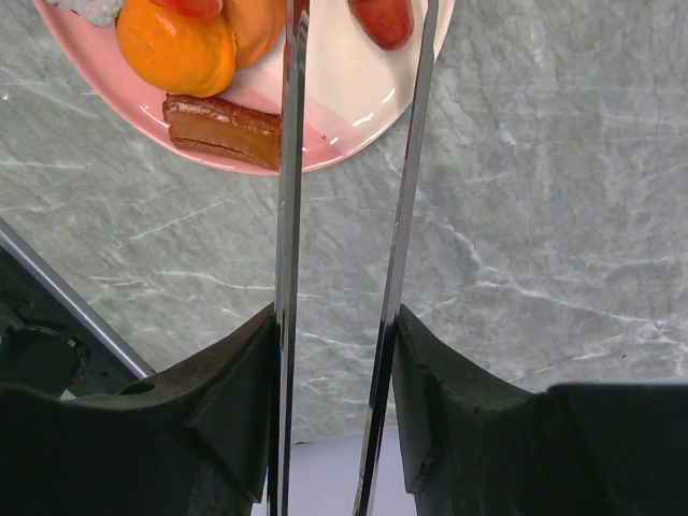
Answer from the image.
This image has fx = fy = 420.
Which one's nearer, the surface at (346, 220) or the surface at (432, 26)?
the surface at (432, 26)
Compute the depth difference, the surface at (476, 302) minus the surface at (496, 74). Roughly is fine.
~109 millimetres
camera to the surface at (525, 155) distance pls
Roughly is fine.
~270 millimetres
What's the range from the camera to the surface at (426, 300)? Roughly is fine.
~350 millimetres
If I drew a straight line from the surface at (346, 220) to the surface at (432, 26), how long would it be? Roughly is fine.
~136 millimetres
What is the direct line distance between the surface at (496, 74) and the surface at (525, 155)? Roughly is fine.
~57 millimetres
